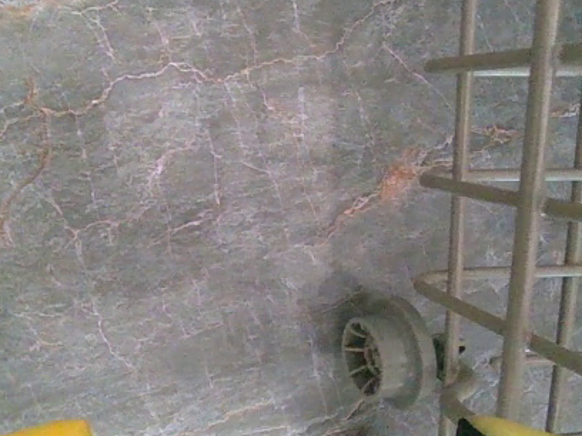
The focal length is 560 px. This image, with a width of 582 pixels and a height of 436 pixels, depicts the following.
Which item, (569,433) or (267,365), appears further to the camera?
(569,433)

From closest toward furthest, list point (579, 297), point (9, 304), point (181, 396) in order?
point (9, 304), point (181, 396), point (579, 297)

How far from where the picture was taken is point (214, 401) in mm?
181

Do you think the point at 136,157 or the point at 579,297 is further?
the point at 579,297

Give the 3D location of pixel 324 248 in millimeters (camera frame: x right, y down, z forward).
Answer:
(11, 10, 187)

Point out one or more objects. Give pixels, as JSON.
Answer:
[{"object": "wire wall", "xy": [528, 224]}]

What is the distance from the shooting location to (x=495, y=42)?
0.657ft

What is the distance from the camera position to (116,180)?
0.518ft

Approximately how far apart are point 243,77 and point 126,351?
9.0 centimetres

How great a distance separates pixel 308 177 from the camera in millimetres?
181

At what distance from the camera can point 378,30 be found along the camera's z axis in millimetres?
182

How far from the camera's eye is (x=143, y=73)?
15.6 cm

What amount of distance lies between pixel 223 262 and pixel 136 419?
57 millimetres

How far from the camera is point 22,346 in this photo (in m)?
0.155

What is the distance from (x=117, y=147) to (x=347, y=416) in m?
0.124

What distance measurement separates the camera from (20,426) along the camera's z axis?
15.8 cm

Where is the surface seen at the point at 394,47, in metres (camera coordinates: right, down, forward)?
(0.033, -0.055, 0.185)

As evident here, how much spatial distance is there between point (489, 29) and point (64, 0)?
0.138m
